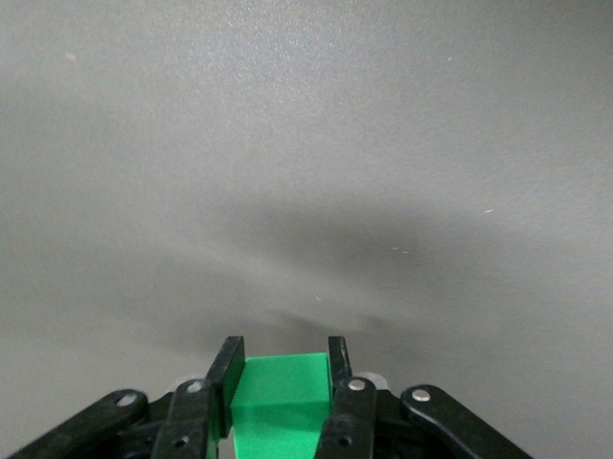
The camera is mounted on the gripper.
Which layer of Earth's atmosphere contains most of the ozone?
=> The stratosphere
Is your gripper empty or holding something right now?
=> Holding something
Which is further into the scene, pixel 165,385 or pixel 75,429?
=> Pixel 165,385.
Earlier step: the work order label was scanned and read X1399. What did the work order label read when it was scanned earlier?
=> X1399
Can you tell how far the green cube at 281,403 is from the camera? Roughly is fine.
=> Roughly 119 millimeters from the viewpoint.
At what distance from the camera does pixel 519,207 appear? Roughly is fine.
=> I'd say 194 millimeters.
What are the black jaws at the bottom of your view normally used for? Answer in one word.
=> Gripping
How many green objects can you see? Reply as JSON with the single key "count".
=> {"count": 1}
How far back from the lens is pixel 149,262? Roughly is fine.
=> The depth is 208 millimeters.
